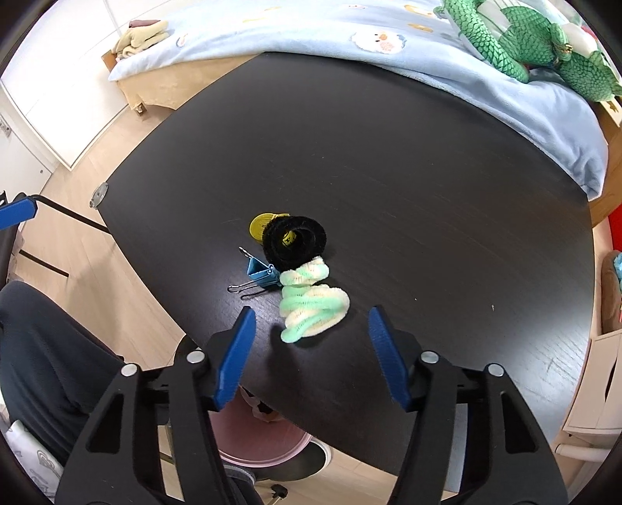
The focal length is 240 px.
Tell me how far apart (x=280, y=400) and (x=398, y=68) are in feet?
1.27

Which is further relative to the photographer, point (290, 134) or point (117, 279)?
point (117, 279)

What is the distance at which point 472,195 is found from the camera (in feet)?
0.54

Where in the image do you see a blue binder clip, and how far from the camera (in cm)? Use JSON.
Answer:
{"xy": [262, 272], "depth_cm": 13.2}

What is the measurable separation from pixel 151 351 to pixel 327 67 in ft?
2.51

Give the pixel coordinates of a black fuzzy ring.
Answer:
(296, 241)

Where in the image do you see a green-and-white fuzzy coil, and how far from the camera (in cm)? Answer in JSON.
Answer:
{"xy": [311, 307], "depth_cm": 11.7}

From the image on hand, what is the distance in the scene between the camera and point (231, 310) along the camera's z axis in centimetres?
14.8

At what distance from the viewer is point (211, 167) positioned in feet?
0.66

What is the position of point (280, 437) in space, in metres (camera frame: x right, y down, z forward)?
(-0.053, 0.323, 0.322)

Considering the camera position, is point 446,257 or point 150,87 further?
point 150,87

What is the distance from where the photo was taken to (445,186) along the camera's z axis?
17.0 cm

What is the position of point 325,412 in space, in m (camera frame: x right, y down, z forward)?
(0.009, 0.095, 0.118)

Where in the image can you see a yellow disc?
(262, 225)

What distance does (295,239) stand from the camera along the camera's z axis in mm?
142

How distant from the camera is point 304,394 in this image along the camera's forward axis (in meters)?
0.12

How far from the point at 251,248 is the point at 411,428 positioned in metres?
0.16

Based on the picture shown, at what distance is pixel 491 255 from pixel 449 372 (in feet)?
0.41

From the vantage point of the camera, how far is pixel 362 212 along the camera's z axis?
0.547 feet

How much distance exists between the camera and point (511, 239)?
0.15m

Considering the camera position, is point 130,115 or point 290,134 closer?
point 290,134
